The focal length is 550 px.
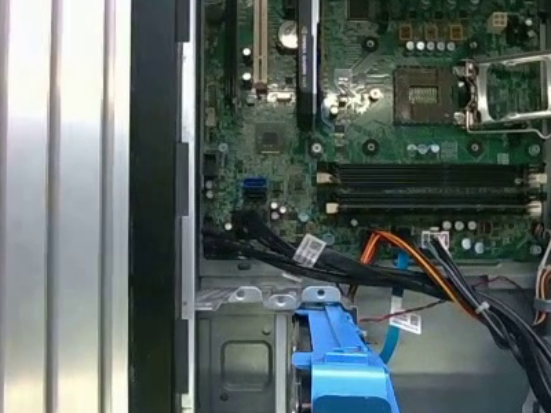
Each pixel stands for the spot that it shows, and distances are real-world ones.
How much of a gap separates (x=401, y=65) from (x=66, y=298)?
298mm

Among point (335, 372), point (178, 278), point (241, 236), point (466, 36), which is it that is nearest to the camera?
point (335, 372)

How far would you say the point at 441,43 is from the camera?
0.394 metres

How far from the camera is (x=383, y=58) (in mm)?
398

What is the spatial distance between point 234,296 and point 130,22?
12.7 cm

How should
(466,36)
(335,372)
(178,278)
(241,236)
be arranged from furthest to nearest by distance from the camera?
(466,36), (241,236), (178,278), (335,372)

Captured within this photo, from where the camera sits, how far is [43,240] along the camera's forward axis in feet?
1.349

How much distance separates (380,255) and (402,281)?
0.133ft

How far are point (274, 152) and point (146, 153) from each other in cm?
16.7

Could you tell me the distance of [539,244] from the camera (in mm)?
381

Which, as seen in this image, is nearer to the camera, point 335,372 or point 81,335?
point 335,372

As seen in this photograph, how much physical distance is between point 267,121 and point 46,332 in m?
0.224

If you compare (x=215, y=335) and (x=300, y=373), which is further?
(x=215, y=335)

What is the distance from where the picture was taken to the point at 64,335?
404 millimetres

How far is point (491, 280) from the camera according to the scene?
0.387m

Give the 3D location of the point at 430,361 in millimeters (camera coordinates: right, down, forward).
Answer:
(115, 115, 395)

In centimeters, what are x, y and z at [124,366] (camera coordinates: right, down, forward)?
(-11.0, 11.7, 39.8)

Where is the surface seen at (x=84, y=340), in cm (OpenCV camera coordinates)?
(-14.0, 9.9, 40.2)

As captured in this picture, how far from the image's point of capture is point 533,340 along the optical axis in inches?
12.04

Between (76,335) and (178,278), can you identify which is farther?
(76,335)

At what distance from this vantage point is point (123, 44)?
0.424m

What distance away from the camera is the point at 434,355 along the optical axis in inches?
15.55

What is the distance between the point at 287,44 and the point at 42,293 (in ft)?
0.837
